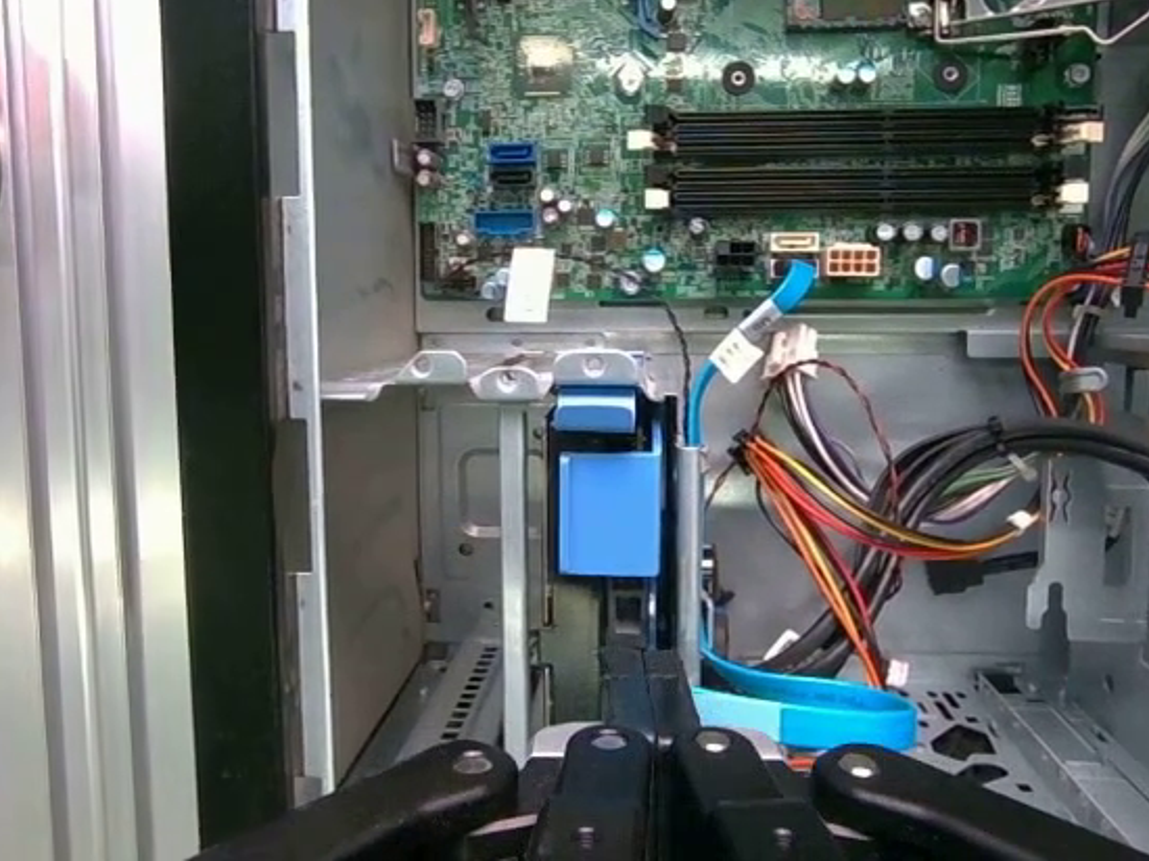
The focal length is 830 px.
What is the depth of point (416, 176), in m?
0.308
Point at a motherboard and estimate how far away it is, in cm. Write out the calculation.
Pixel: (688, 82)
Endpoints: (419, 77), (1094, 82)
Size in the image = sqrt((1094 - 419)^2 + (82 - 77)^2) = 675 px
Actual size: about 24.4 cm
Depth = focal length * actual size / size in the image = 830 * 24.4 / 675 = 30.0 cm
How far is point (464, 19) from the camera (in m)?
0.306
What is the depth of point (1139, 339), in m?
0.256
